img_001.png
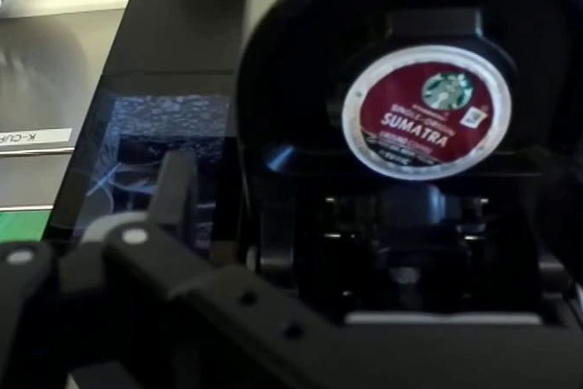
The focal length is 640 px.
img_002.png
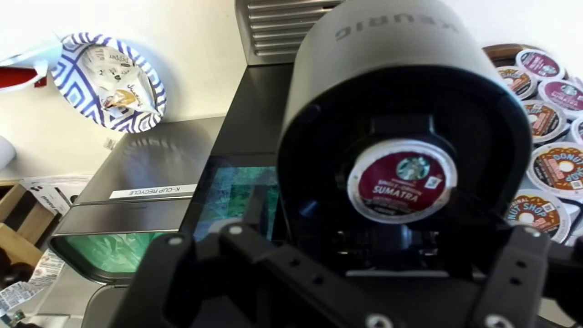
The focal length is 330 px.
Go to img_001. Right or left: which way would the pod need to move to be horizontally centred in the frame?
Left.
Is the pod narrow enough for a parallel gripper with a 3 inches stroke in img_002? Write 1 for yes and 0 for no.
1
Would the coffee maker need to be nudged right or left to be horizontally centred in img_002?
Left.
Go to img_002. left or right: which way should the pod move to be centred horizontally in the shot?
Left.
